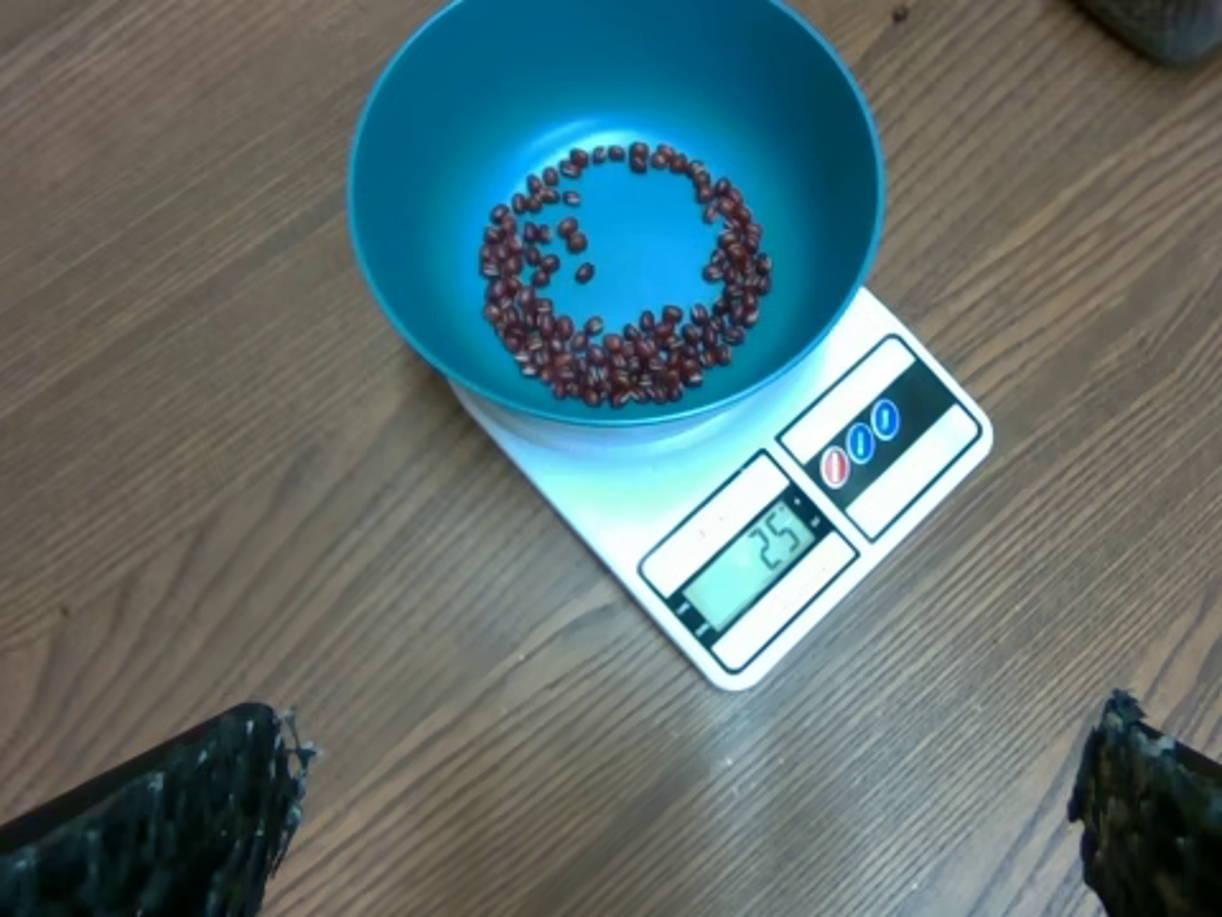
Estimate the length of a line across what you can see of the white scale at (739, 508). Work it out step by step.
Actual span ≈ 14.9 cm
Edge pixels: (593, 550), (869, 297)
Apparent span = √((869 − 593)² + (550 − 297)²) = 374 px
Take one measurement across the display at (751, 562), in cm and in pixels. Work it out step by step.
Actual span ≈ 5.1 cm
Edge pixels: (702, 612), (797, 517)
Apparent span = √((797 − 702)² + (612 − 517)²) = 134 px
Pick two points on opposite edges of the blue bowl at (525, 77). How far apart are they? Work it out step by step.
Actual span ≈ 16.3 cm
Edge pixels: (350, 212), (882, 212)
Apparent span = 882 − 350 = 532 px
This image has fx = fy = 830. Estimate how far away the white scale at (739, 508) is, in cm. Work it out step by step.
Distance = focal length × actual span / apparent span = 830 × 14.9 / 374 = 33.1 cm
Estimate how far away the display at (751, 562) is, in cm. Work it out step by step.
Distance = focal length × actual span / apparent span = 830 × 5.1 / 134 = 31.6 cm
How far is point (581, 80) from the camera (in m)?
0.308
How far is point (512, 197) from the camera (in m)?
0.318
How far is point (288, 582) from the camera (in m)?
0.319
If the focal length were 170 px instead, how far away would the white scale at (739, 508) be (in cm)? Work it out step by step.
Distance = focal length × actual span / apparent span = 170 × 14.9 / 374 = 6.8 cm
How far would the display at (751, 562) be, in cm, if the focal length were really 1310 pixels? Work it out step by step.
Distance = focal length × actual span / apparent span = 1310 × 5.1 / 134 = 49.9 cm
